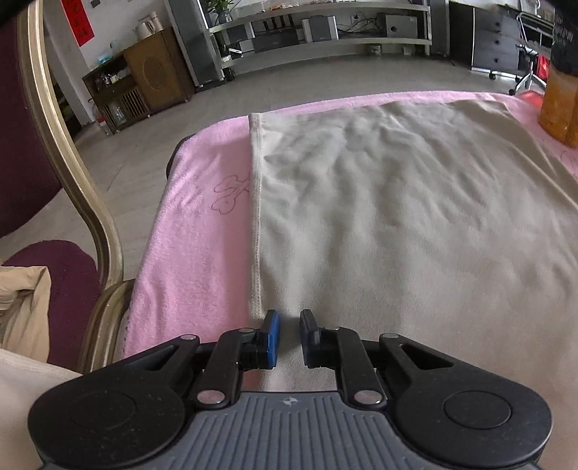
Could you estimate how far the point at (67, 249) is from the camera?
0.195 meters.
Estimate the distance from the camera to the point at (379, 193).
0.213 meters.
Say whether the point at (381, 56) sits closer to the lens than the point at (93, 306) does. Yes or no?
No.
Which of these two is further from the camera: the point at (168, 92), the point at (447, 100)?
The point at (168, 92).
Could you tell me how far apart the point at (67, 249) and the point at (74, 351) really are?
0.103 meters.
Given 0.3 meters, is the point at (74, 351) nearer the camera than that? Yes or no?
Yes.
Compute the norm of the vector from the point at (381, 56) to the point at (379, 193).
2.167 meters.
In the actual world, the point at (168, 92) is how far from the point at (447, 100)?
1.961 meters.
